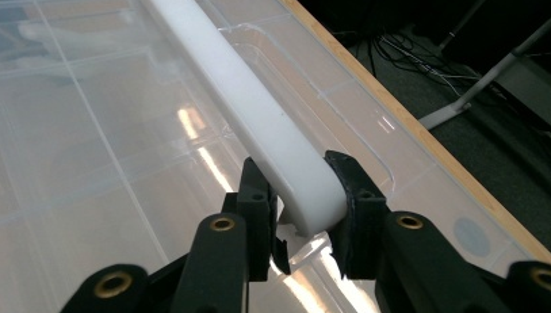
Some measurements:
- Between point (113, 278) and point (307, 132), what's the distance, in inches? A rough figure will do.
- Somewhere around 13 inches.
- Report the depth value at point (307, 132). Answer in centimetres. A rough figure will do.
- I'd say 38 centimetres.
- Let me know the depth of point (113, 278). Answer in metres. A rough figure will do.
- That's 0.06 metres.
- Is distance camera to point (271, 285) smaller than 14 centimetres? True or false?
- False
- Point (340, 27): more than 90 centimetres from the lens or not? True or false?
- True
